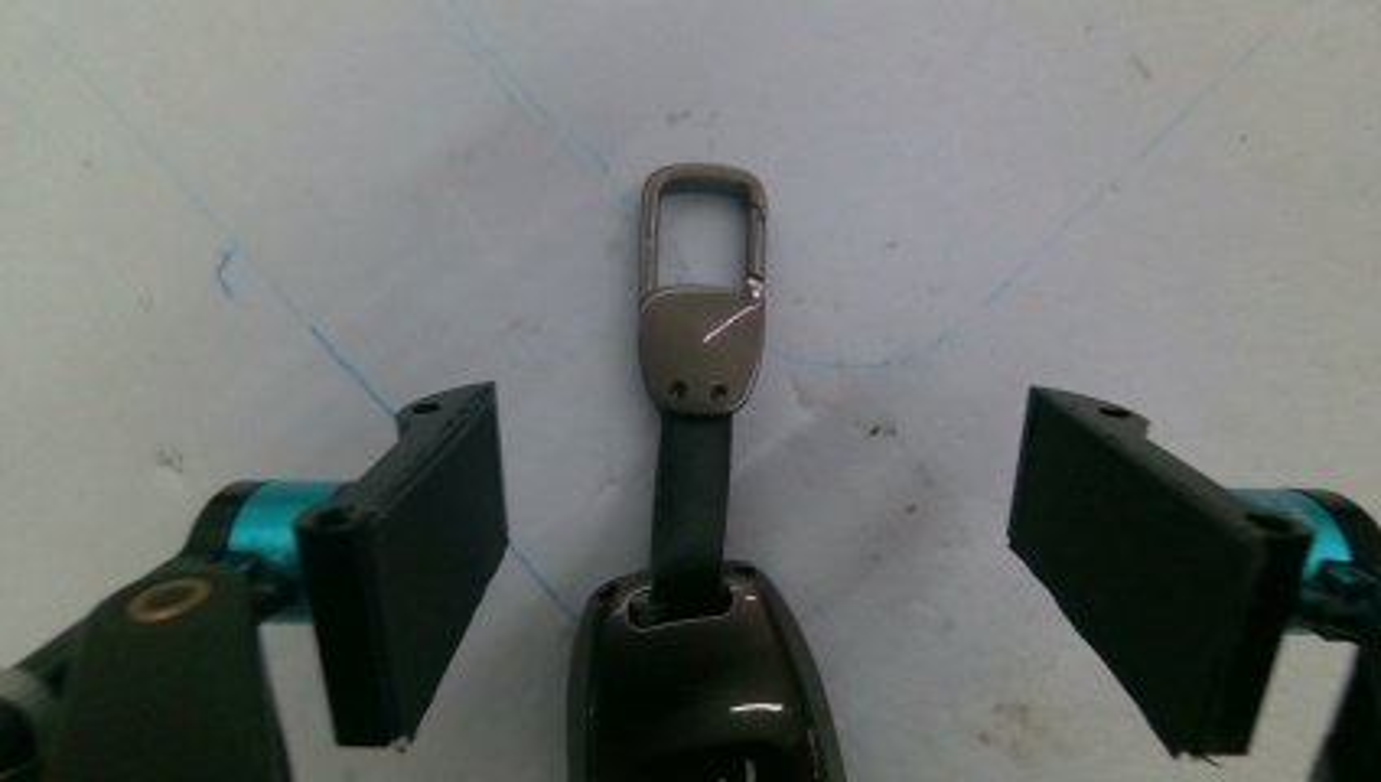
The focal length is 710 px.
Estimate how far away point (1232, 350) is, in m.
0.125
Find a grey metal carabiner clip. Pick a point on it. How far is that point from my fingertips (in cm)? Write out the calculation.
Where the fingertips would meet: pixel (754, 431), depth ≈ 11.2 cm
Grey metal carabiner clip: pixel (698, 320), depth ≈ 11.4 cm
Ahead = object depth − fingertip depth = 11.4 − 11.2 = 0.2 cm
Right of the fingertips ≈ -0.9 cm
Down from the fingertips ≈ -1.8 cm
Straight-line distance = √(ahead² + right² + down²) = √(0.2² + (-0.9)² + (-1.8)²) = 2.0 cm
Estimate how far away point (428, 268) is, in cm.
12.0
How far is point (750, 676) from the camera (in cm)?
9.9
